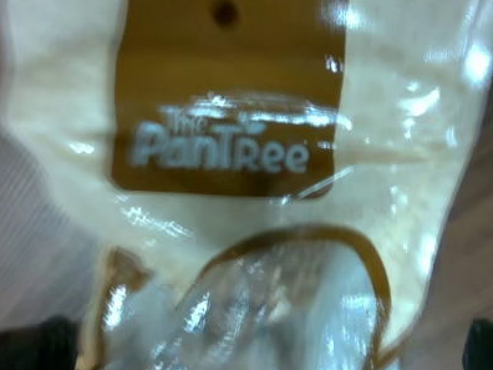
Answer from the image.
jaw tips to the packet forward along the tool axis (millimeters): 59
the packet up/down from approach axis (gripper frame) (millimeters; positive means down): -40
